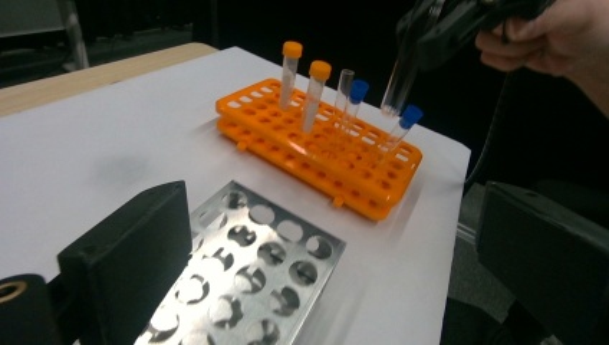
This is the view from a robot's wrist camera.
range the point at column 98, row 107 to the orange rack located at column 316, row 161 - 0.293 m
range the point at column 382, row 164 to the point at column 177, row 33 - 2.472 m
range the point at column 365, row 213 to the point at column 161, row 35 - 2.454 m
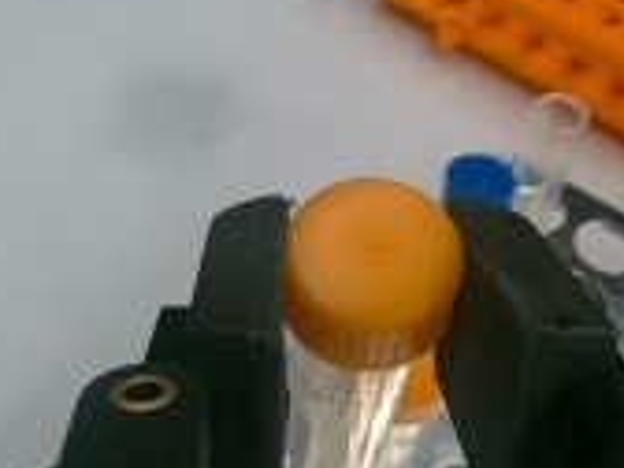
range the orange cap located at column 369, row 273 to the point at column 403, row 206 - 0.012 m
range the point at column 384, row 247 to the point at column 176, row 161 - 0.247 m
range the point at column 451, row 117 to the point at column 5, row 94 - 0.197 m
